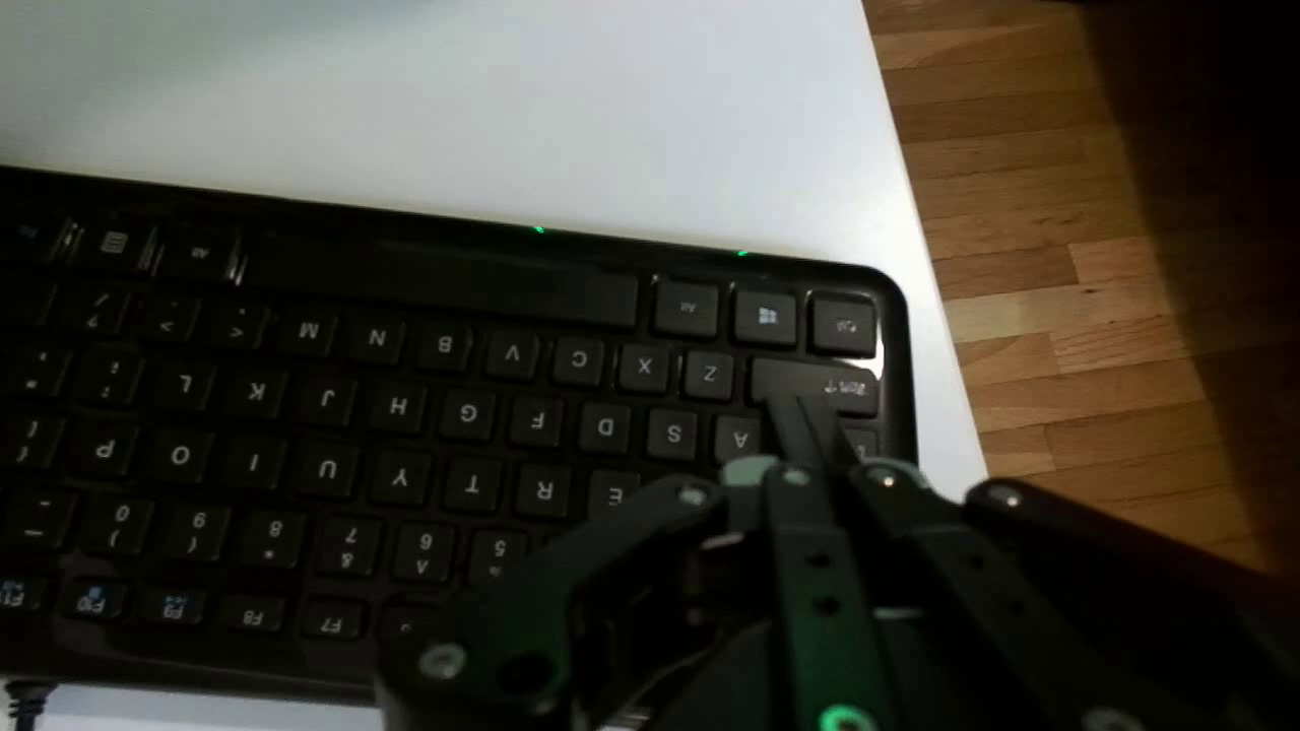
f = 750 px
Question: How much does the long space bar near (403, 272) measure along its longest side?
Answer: approximately 4.4 in

